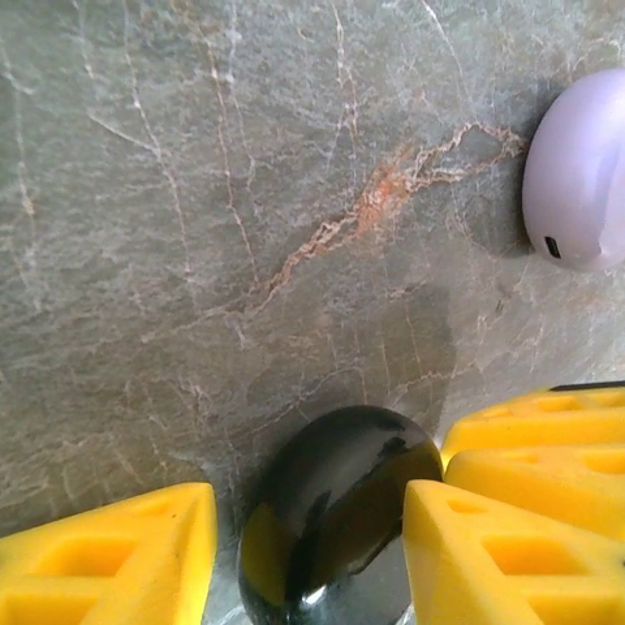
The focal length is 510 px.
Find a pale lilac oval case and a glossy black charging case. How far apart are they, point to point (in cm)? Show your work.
Pale lilac oval case: pixel (598, 169), depth ≈ 11.4 cm
Glossy black charging case: pixel (339, 508), depth ≈ 8.6 cm
Offset across the image ≈ 8.8 cm
Depth offset = 11.4 - 8.6 = 2.8 cm
Straight-line distance = √(offset across the image² + depth offset²) = √(8.8² + 2.8²) = 9.2 cm
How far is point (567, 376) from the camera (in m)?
0.18
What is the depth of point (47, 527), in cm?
7.1
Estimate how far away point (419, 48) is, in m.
0.10
